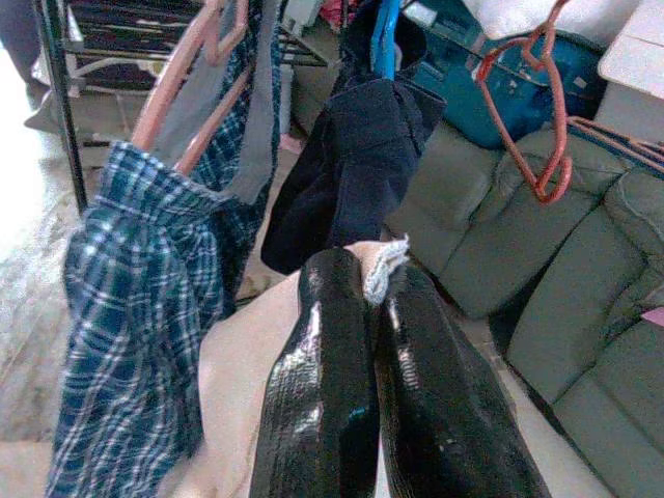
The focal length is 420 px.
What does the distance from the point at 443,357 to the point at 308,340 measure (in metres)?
0.021

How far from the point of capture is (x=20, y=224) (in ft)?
3.400

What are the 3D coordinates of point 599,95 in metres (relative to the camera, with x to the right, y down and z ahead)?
(0.633, -0.367, 1.009)

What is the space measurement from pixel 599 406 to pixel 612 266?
289 millimetres

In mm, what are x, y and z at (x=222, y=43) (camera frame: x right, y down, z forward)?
(-79, -142, 289)

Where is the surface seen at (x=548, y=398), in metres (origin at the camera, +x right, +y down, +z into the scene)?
(0.490, 0.351, 0.969)

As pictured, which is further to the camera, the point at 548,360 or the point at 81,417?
the point at 548,360

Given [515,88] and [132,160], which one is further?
[515,88]

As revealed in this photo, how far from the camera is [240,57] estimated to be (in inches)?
12.74

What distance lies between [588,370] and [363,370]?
3.236 feet

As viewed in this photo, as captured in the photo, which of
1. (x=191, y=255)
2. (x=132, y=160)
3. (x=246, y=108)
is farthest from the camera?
(x=246, y=108)

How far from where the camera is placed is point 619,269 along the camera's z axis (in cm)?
80.2

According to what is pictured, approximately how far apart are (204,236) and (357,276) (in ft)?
0.673

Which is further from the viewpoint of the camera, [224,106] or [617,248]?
[617,248]

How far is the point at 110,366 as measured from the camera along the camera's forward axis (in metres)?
0.214

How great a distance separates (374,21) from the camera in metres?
0.384

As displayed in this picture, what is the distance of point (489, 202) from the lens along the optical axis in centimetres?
100.8

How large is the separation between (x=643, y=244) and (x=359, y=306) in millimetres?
885

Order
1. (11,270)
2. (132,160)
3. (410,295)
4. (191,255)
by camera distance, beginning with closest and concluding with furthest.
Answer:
1. (410,295)
2. (132,160)
3. (191,255)
4. (11,270)

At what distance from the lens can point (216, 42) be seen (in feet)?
0.875

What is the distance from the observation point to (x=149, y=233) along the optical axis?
0.694 feet

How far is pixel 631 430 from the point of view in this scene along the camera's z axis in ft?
2.625

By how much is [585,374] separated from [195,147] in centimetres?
90.7
